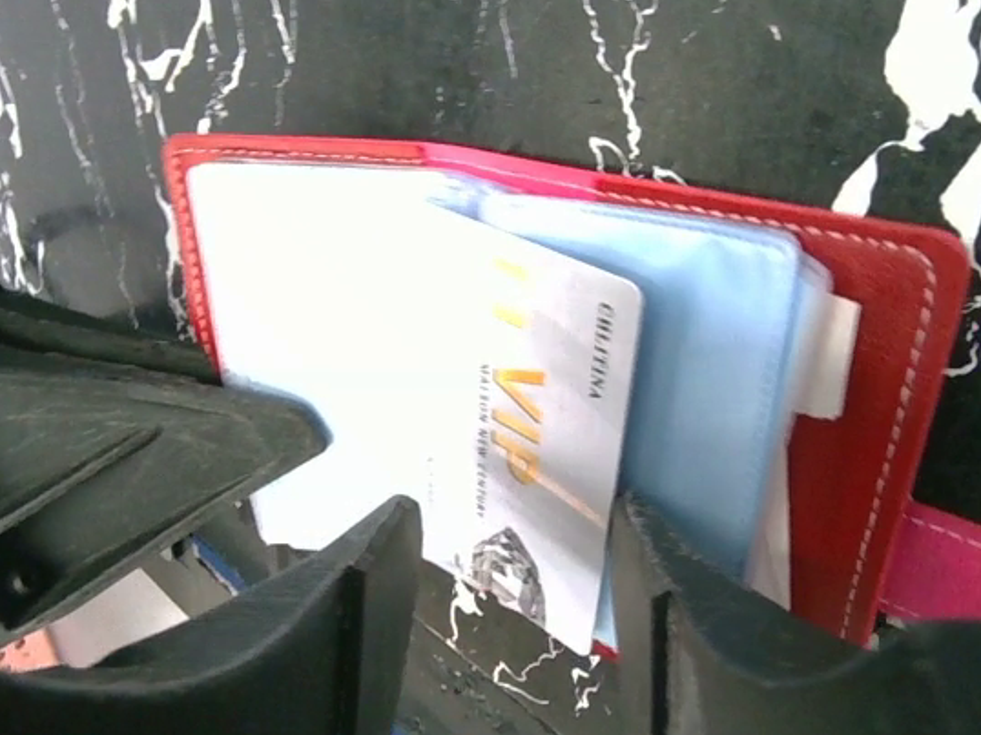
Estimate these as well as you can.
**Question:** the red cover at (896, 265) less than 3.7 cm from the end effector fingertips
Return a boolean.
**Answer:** false

